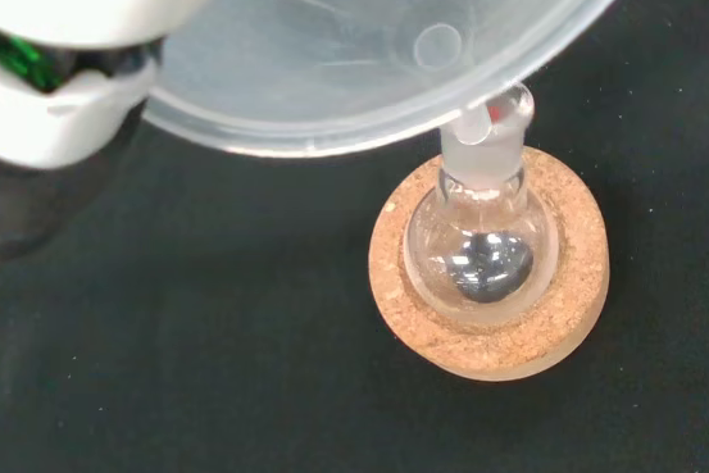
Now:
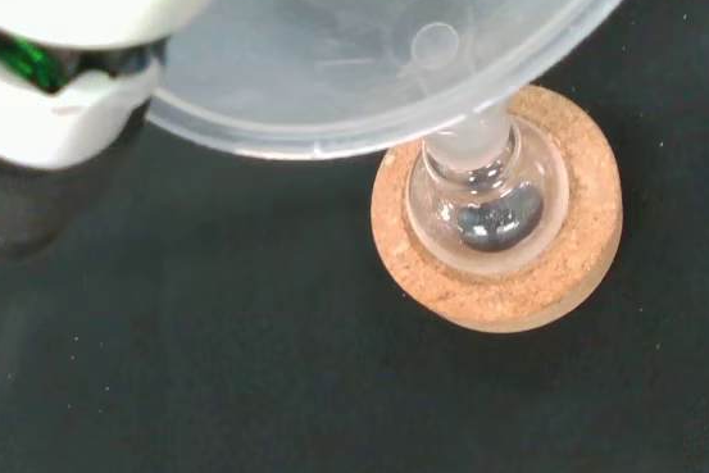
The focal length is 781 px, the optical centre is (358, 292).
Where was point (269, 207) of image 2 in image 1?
[271, 243]
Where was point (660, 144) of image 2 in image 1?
[650, 209]
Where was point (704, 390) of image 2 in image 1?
[678, 451]
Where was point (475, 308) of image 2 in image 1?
[461, 356]
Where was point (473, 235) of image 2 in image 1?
[465, 282]
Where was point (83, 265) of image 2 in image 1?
[87, 288]
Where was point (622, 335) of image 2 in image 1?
[602, 392]
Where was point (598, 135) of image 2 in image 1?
[589, 199]
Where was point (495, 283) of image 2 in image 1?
[483, 334]
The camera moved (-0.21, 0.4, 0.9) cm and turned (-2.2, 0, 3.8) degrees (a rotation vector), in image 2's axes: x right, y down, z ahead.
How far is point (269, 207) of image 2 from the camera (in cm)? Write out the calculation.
Same point in image 1: (271, 243)
Lens distortion: small
Corrected for the turn = (271, 243) rotated by (2.2, 0, -3.8) degrees = (267, 219)
Shift in y = 219 − 207 = 12 px
Pixels from centre = 219 − 292 = -73 px
Depth = (focal length × move down − pixels from centre × move ahead) / shift = (781 × 0.4 − (-73) × 0.9) / 12 = (312.4 − (-65.7)) / 12 = 378.1 / 12 = 31.5 cm
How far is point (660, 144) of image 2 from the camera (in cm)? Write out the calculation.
Same point in image 1: (650, 209)
Lens distortion: small
Corrected for the turn = (650, 209) rotated by (2.2, 0, -3.8) degrees = (644, 159)
Shift in x = 644 − 660 = -16 px
Pixels from centre = 644 − 358 = 286 px
Depth = (focal length × move right − pixels from centre × move ahead) / shift = (781 × (-0.21) − 286 × 0.9) / (-16) = (-164.01 − 257.4) / (-16) = -421.41 / (-16) = 26.3 cm
